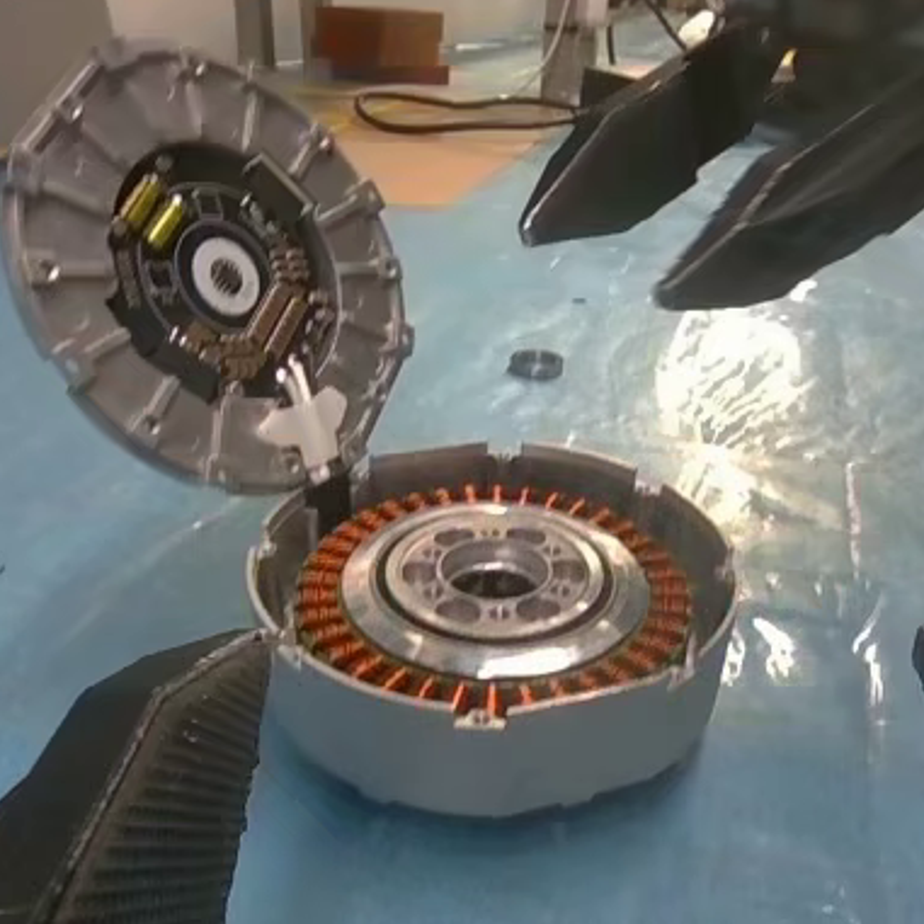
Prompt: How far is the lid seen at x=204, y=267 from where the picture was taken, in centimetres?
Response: 19.2 centimetres, roughly.

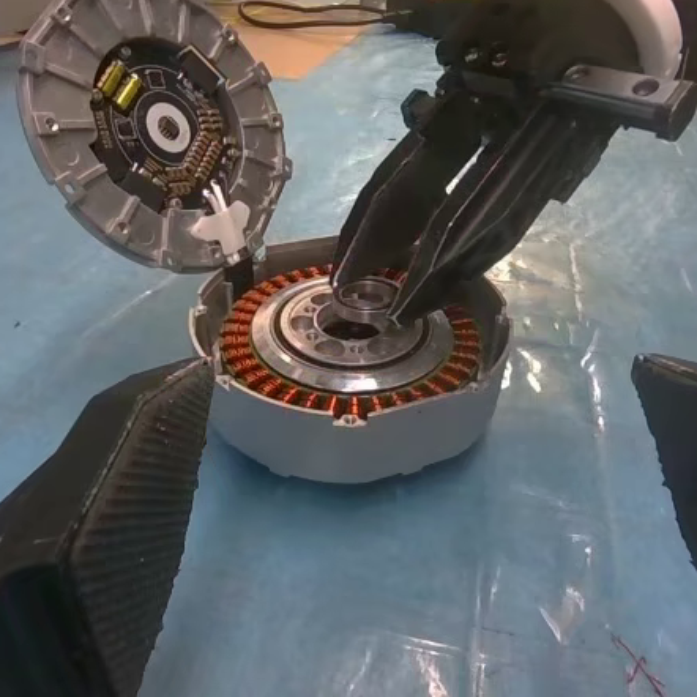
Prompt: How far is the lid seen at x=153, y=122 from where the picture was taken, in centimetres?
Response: 18.6 centimetres, roughly.

